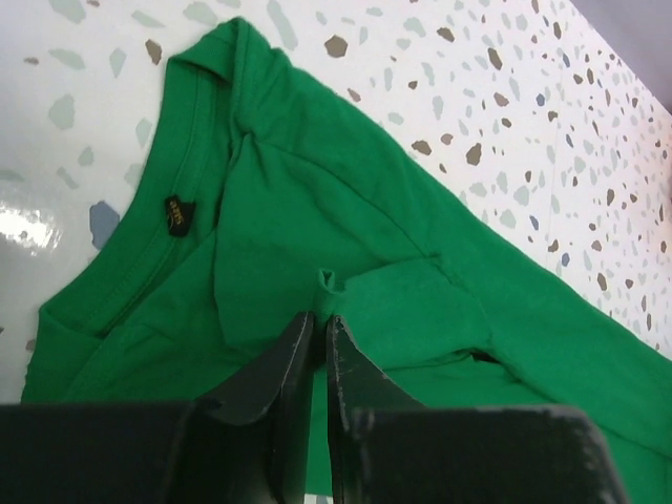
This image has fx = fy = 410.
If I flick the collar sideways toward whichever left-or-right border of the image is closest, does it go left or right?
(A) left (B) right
(A)
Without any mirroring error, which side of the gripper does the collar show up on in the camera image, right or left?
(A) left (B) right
(A)
